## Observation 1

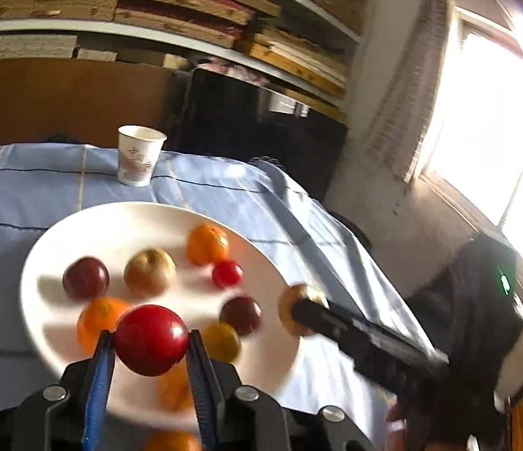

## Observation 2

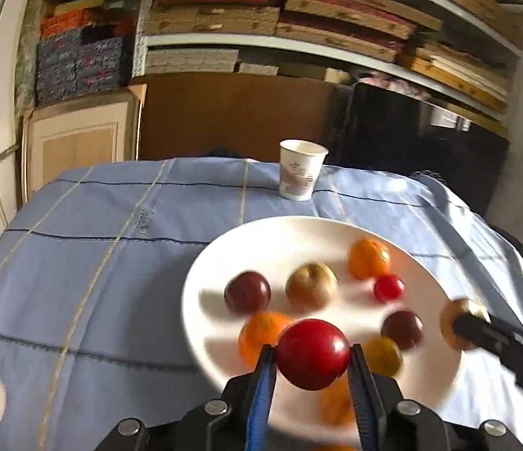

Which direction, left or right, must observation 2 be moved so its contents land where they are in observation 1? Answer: left
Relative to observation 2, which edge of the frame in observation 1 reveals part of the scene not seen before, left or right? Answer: right
